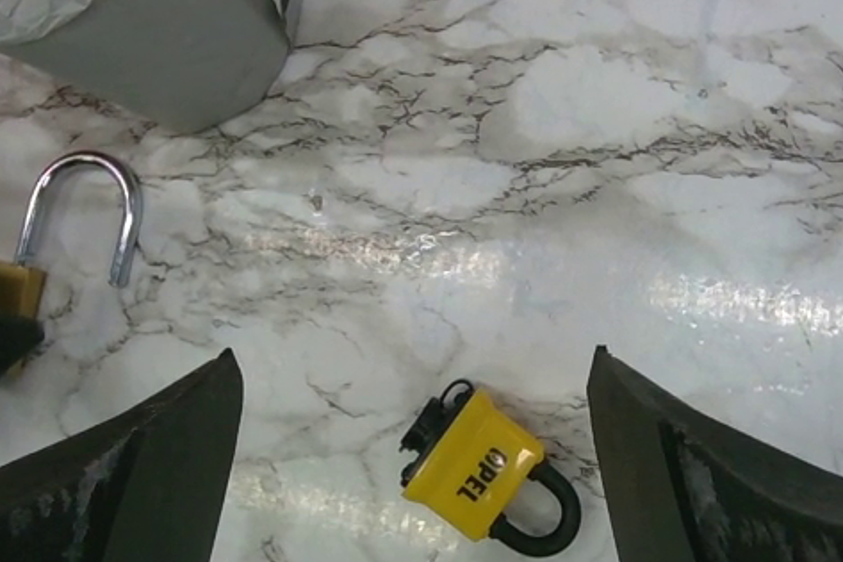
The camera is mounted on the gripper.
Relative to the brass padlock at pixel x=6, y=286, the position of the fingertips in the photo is lower.
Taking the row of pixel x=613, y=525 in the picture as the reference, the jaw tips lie above it.
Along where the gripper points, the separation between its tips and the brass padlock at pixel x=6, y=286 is 0.128 metres.
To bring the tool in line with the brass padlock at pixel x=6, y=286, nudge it left.
